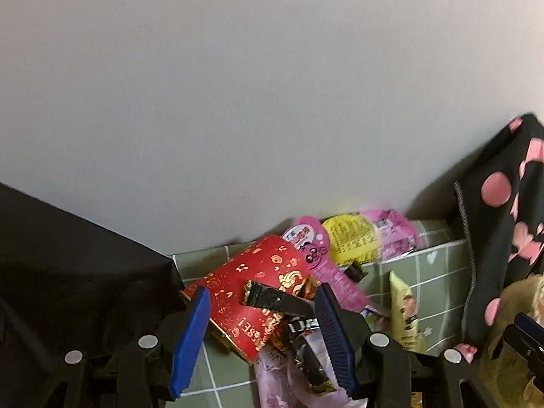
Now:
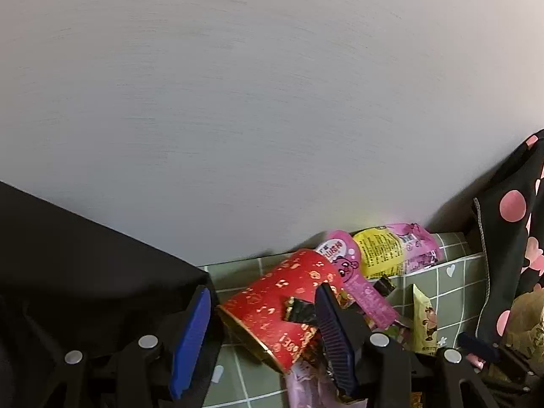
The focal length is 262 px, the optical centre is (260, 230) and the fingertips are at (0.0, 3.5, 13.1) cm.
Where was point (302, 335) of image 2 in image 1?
[264, 320]
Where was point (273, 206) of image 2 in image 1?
[235, 192]
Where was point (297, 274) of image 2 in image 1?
[258, 258]
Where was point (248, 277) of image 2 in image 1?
[215, 265]
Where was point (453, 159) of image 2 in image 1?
[429, 143]
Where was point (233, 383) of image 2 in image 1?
[200, 371]
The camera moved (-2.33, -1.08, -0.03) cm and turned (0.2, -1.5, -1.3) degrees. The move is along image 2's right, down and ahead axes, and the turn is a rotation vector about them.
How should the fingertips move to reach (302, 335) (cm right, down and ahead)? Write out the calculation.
In image 1: (264, 320)
Lens distortion: too large to triangulate
Depth by eye: about 16.8 cm
Right of the camera: about 2.9 cm
Down from the camera: about 7.2 cm
Offset = (right, down, depth) - fingertips = (2.9, 7.2, 16.8) - (0.0, 3.5, 13.1) = (2.9, 3.7, 3.7) cm
Between the fingers? no
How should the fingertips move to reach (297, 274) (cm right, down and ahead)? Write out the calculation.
In image 1: (258, 258)
Lens distortion: small
Without the rotation = (258, 258) rotated by (-0.2, 1.5, 1.3) degrees = (264, 259)
Shift in x = 264 - 297 = -33 px
Pixels from centre = 264 - 260 = 4 px
Depth = (focal length * move right - pixels from centre * move ahead) / shift = (262 * (-2.33) - 4 * (-0.03)) / (-33) = (-610.46 - (-0.12)) / (-33) = -610.34 / (-33) = 18.5 cm
Right of the camera = (x - centre x) * depth / focal length = (297 - 260) * 18.5 / 262 = 2.6 cm
Down from the camera = (y - centre y) * depth / focal length = (274 - 230) * 18.5 / 262 = 3.1 cm
Offset = (right, down, depth) - fingertips = (2.6, 3.1, 18.5) - (0.0, 3.5, 13.1) = (2.6, -0.4, 5.4) cm
Between the fingers? no
